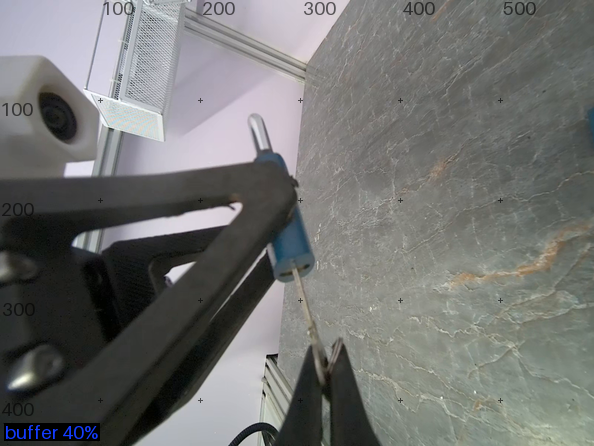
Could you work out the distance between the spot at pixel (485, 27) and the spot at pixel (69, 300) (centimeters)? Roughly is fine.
around 32 centimeters
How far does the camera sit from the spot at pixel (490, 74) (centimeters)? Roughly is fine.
around 19 centimeters
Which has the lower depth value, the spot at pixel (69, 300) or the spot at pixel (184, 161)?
the spot at pixel (69, 300)
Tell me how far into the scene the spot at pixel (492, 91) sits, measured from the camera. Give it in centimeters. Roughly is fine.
around 19 centimeters
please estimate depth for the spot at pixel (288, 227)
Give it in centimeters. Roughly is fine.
around 8 centimeters
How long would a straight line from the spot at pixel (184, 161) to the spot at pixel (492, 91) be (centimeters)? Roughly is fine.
around 58 centimeters
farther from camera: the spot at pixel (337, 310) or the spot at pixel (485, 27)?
the spot at pixel (337, 310)
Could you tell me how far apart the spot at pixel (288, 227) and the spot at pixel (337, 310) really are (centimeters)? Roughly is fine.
around 32 centimeters
